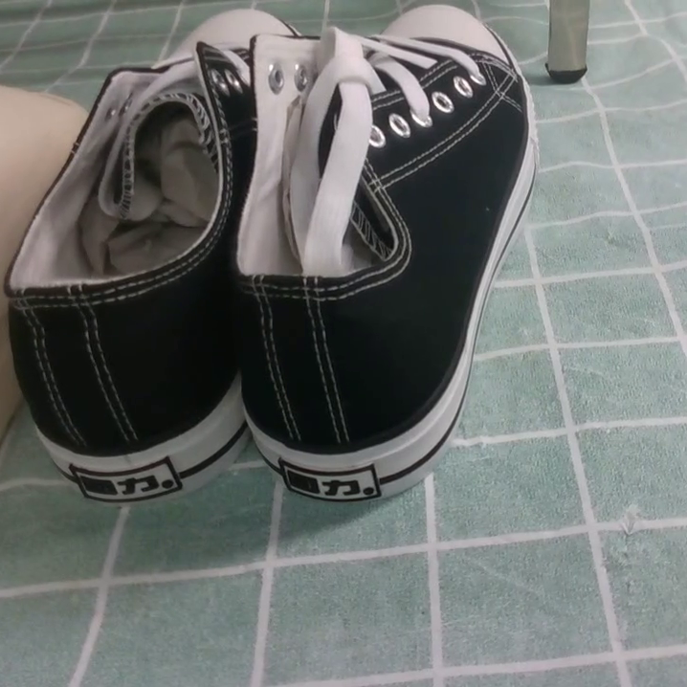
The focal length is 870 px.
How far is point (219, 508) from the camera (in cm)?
27.6
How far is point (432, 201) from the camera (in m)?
0.268
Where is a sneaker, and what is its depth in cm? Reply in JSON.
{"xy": [119, 283], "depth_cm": 22.9}
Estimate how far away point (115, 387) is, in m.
0.244
